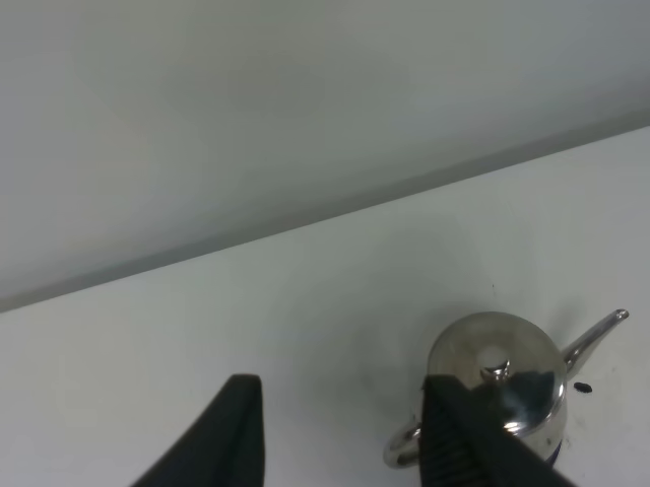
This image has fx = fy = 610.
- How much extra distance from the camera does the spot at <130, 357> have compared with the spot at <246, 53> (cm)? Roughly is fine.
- Around 8 centimetres deeper.
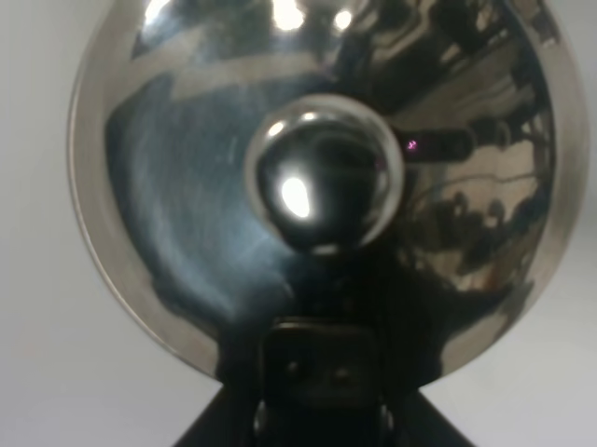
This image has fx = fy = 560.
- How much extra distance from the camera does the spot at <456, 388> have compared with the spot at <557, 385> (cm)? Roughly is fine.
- Around 5 centimetres deeper.
